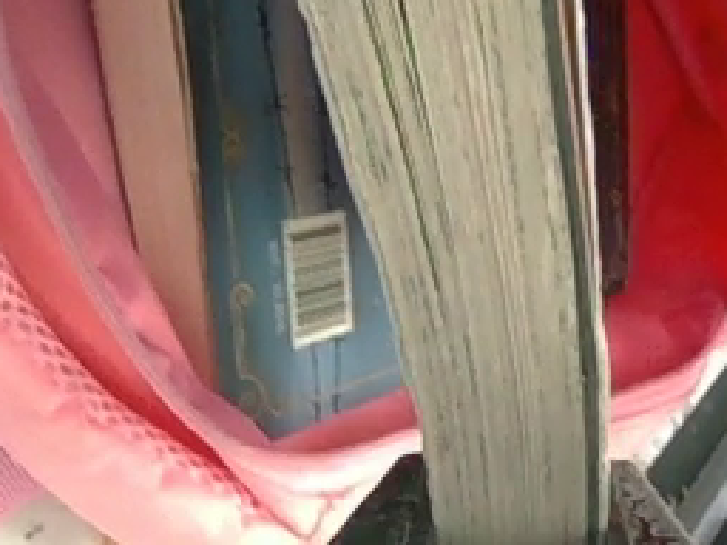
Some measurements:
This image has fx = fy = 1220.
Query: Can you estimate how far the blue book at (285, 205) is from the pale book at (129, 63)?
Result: Roughly 1.8 inches
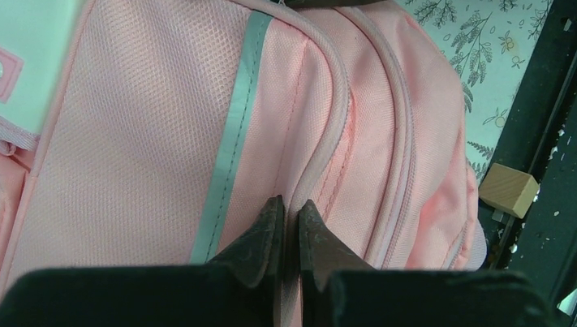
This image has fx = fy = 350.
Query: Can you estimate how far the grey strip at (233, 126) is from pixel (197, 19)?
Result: Roughly 1.9 inches
